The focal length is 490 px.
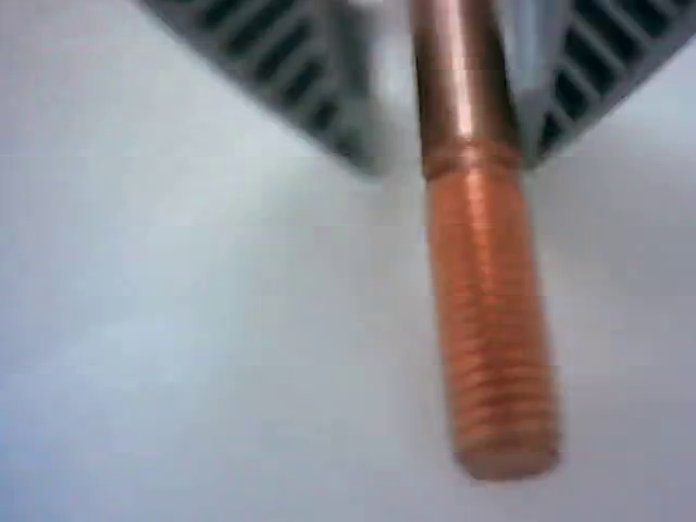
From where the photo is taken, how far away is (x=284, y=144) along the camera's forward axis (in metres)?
0.105

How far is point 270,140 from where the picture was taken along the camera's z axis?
10.5 cm

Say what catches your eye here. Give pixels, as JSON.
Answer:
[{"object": "bolt", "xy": [489, 327]}]

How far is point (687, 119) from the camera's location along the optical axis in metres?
0.091
